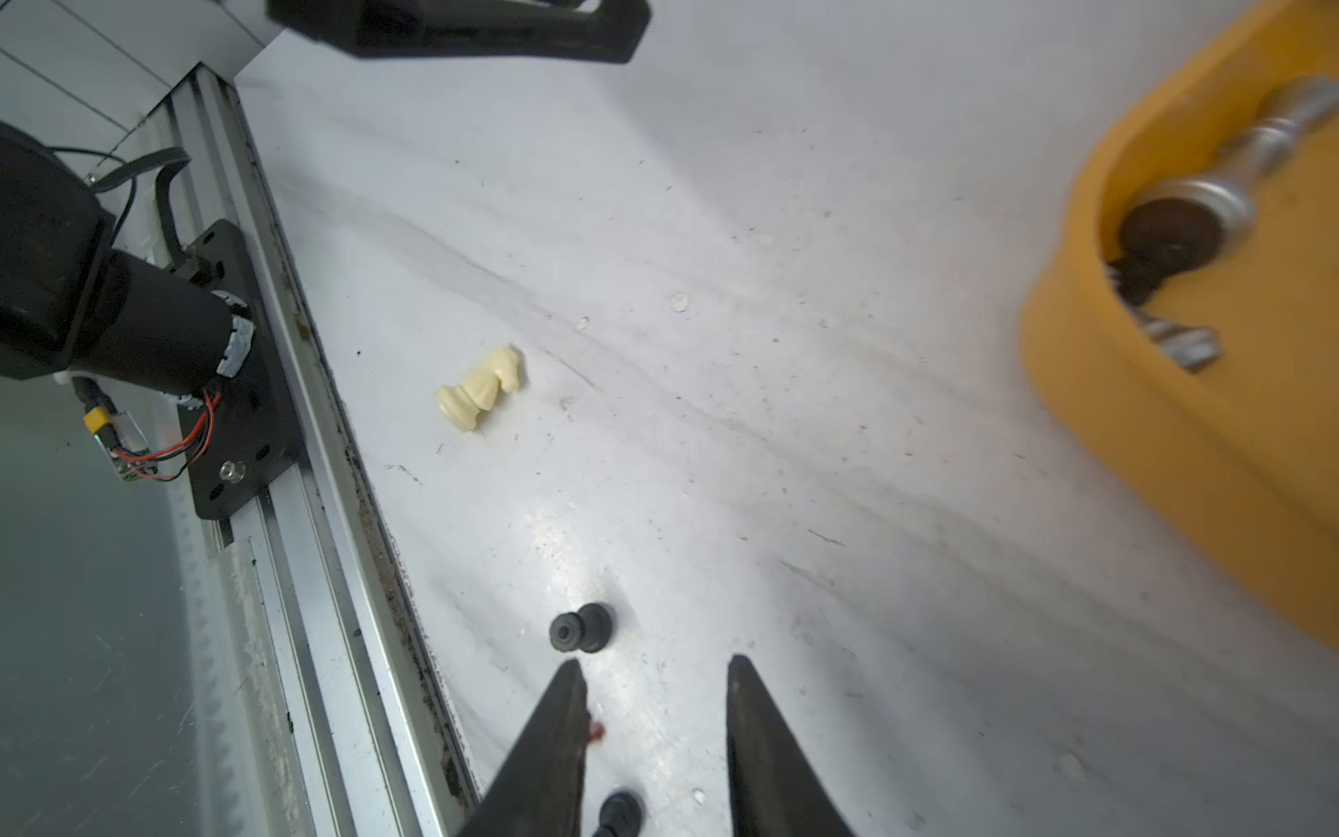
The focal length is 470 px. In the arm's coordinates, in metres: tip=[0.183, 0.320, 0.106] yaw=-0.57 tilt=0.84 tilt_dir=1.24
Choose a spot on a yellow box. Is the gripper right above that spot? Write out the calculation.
Yellow box: pixel (1201, 460)
Where the gripper would land: (714, 646)
Gap right in the image ≈ 0.126 m
Gap up in the image ≈ 0.046 m
Image right, in the arm's axes = (cos(yaw), sin(yaw)) = (cos(-0.57), sin(-0.57)) = (0.842, -0.540)
Image up, in the arm's axes = (-sin(yaw), cos(yaw)) = (0.540, 0.842)
Move = gap right · image right + gap up · image up = 0.126 · (0.842, -0.540) + 0.046 · (0.540, 0.842) = (0.131, -0.029) m
Goal = tip + move = (0.183, 0.320) + (0.131, -0.029) = (0.314, 0.291) m
Distance to move = √(0.131² + (-0.029)²) = 0.134 m
Lined up (within 0.02 m)? 0.134 ≥ 0.02, so no
